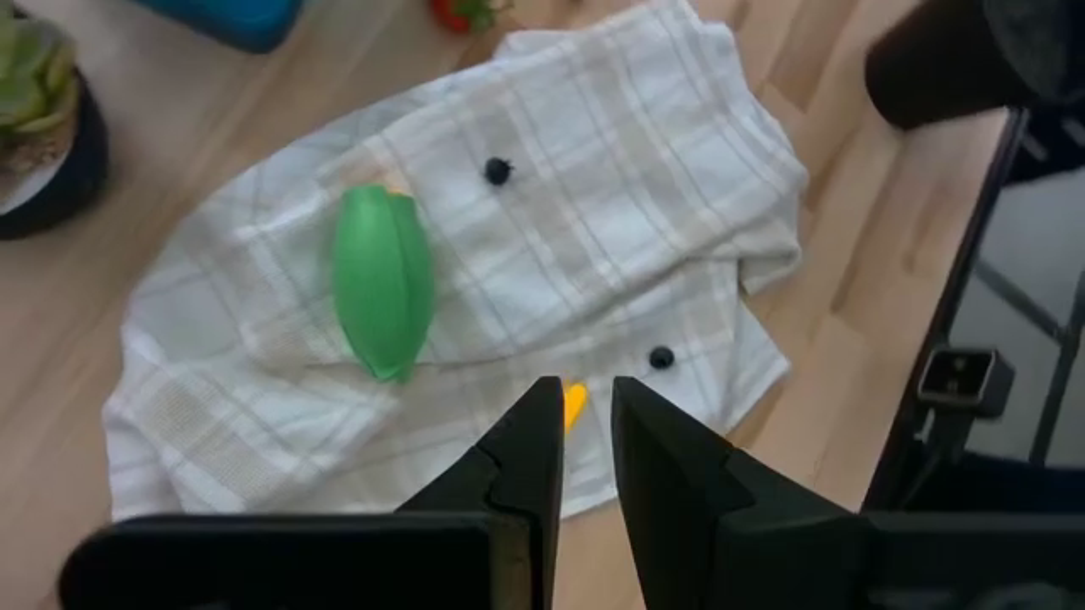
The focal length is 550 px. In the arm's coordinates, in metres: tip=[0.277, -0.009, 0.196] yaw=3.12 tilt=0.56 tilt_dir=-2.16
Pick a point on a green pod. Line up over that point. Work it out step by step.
Green pod: pixel (382, 263)
Going straight down, the gripper lands at: (446, 386)
Offset right in the image ≈ -0.038 m
Offset up in the image ≈ 0.055 m
Image right, in the arm's axes = (cos(yaw), sin(yaw)) = (cos(3.12), sin(3.12)) = (-1.000, 0.022)
Image up, in the arm's axes = (-sin(yaw), cos(yaw)) = (-0.022, -1.000)
Move = offset right · image right + offset up · image up = -0.038 · (-1.000, 0.022) + 0.055 · (-0.022, -1.000) = (0.037, -0.056) m
Goal = tip + move = (0.277, -0.009) + (0.037, -0.056) = (0.314, -0.065) m
Distance to move = √(0.037² + (-0.056)²) = 0.067 m
Lined up to begin with (within 0.02 m)? 0.067 ≥ 0.02, so no
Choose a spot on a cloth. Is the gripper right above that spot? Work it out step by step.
Cloth: pixel (597, 256)
Going straight down, the gripper lands at: (446, 386)
Offset right in the image ≈ 0.085 m
Offset up in the image ≈ 0.076 m
Image right, in the arm's axes = (cos(yaw), sin(yaw)) = (cos(3.12), sin(3.12)) = (-1.000, 0.022)
Image up, in the arm's axes = (-sin(yaw), cos(yaw)) = (-0.022, -1.000)
Move = offset right · image right + offset up · image up = 0.085 · (-1.000, 0.022) + 0.076 · (-0.022, -1.000) = (-0.087, -0.074) m
Goal = tip + move = (0.277, -0.009) + (-0.087, -0.074) = (0.190, -0.083) m
Distance to move = √((-0.087)² + (-0.074)²) = 0.114 m
Lined up (within 0.02 m)? 0.114 ≥ 0.02, so no
